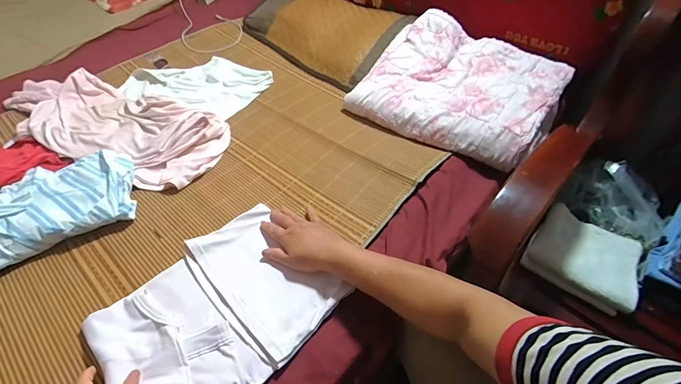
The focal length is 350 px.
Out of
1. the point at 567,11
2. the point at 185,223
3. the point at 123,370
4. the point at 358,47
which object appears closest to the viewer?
the point at 123,370

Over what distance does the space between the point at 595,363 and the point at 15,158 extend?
1101mm

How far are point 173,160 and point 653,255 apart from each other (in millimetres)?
1044

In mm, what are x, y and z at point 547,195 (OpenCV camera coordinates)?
(333, 6, 560)

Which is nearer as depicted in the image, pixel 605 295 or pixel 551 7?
pixel 605 295

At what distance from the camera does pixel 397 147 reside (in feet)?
2.556

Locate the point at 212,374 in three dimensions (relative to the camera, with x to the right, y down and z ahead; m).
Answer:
(-0.170, 0.243, 0.466)

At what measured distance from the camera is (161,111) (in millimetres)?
836

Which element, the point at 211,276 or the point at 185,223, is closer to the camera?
the point at 211,276

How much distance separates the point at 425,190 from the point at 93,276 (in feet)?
2.017

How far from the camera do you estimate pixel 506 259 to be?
528 mm

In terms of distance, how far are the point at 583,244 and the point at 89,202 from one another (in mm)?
955

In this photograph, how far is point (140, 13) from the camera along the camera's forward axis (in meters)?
1.384

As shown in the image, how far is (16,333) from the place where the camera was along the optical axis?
21.00 inches

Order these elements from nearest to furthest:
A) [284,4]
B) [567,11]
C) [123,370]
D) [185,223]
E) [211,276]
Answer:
[123,370], [211,276], [185,223], [567,11], [284,4]

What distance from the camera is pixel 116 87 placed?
3.288 feet

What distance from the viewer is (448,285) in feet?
1.495

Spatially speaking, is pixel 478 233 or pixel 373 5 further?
pixel 373 5

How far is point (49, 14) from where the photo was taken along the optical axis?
1368 millimetres

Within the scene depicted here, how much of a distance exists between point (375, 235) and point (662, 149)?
0.794 meters

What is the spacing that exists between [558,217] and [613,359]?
0.567 metres

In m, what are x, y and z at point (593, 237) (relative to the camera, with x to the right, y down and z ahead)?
(0.522, 0.093, 0.719)

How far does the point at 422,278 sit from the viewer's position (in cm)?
47.3
